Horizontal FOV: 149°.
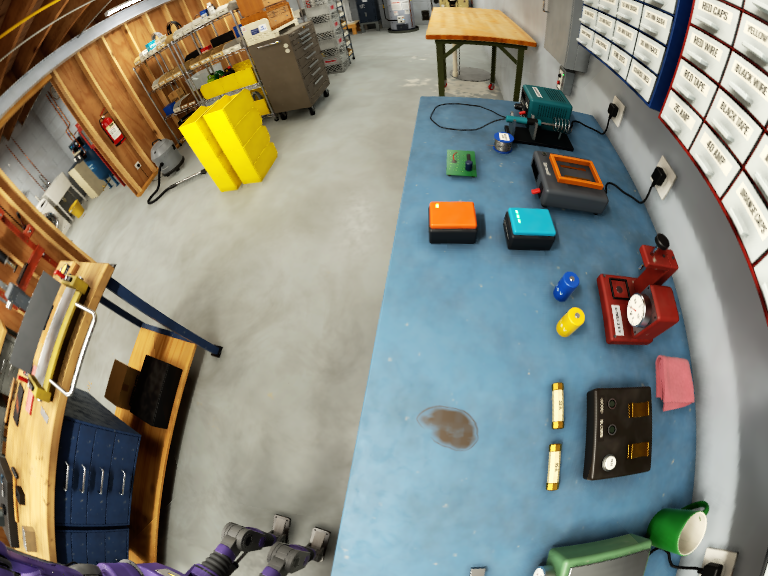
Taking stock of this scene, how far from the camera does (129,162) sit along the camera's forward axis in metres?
2.527

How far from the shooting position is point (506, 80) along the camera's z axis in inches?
89.06

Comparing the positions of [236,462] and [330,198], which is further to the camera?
[330,198]

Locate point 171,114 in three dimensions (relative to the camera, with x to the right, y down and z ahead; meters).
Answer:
(-2.829, -2.310, 2.741)

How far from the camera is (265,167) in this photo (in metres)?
2.293

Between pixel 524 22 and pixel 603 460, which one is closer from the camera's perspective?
pixel 603 460

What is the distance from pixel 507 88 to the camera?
2266mm

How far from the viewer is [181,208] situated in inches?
93.03

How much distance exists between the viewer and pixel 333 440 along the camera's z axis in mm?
1239

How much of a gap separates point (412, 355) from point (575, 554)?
430 mm

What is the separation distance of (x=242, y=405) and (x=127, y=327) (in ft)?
4.684

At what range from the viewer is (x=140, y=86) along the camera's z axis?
228.3 cm

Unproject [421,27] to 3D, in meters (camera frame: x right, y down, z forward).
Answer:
(0.813, -5.647, 4.626)

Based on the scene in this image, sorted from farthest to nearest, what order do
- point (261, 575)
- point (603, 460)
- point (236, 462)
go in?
1. point (236, 462)
2. point (261, 575)
3. point (603, 460)

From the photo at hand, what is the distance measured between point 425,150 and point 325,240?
1184 millimetres

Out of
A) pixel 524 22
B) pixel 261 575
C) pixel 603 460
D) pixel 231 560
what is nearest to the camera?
pixel 603 460

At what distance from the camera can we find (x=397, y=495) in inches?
14.75

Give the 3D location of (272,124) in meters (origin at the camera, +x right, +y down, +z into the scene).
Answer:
(-1.268, -1.860, 2.848)

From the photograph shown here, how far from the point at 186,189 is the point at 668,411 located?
3.646m

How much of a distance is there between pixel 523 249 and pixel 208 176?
309.3cm

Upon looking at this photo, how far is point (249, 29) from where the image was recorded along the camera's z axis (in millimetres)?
1806

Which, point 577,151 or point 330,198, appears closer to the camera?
point 577,151

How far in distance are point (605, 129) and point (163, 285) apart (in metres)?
2.816
